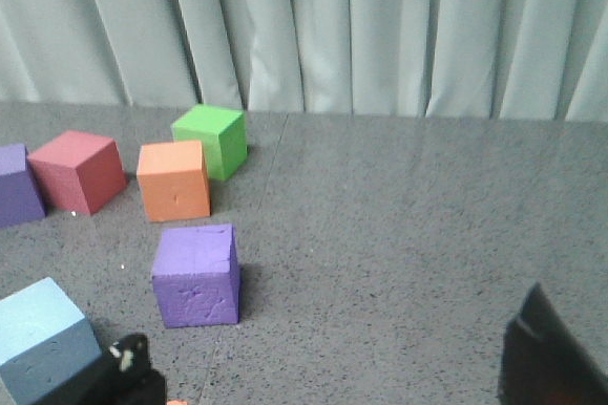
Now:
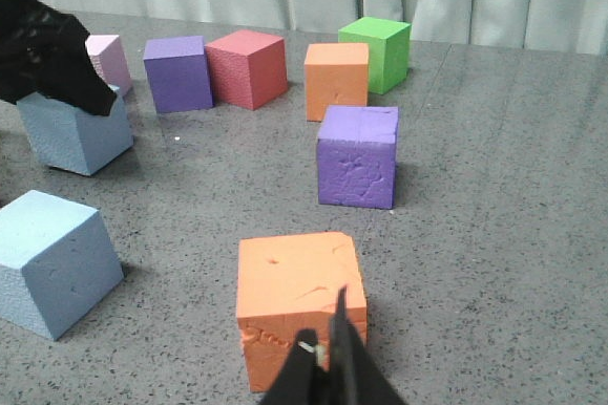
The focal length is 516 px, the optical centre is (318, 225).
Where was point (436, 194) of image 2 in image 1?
[279, 298]
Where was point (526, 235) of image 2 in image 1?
[360, 334]
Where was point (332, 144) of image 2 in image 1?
[167, 279]
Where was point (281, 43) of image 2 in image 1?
[113, 143]
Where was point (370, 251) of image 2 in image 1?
[218, 379]
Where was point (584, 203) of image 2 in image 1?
[407, 288]
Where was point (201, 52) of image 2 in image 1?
[23, 168]
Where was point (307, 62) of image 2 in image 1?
[139, 171]
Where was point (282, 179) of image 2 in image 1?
[126, 303]
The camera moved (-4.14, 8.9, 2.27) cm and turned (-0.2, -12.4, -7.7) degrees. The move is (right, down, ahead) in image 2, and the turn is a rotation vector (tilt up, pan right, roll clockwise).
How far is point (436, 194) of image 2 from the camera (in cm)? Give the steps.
Match in image 1: (279, 298)
Lens distortion: small
Without the rotation = (279, 298) rotated by (0.2, 12.4, 7.7) degrees = (381, 298)
Disparity in y = 298 - 194 = 104 px
Pixels from centre = 298 - 225 = 73 px
Depth = (focal length * move down - pixels from centre * move ahead) / disparity = (516 * 8.9 - 73 * 2.27) / 104 = (4592.4 - 165.71) / 104 = 4426.69 / 104 = 42.6 cm
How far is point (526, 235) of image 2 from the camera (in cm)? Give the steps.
Match in image 1: (360, 334)
Lens distortion: small
Without the rotation = (360, 334) rotated by (0.2, 12.4, 7.7) degrees = (460, 349)
Disparity in y = 349 - 235 = 114 px
Pixels from centre = 349 - 225 = 124 px
Depth = (focal length * move down - pixels from centre * move ahead) / disparity = (516 * 8.9 - 124 * 2.27) / 114 = (4592.4 - 281.48) / 114 = 4310.92 / 114 = 37.8 cm
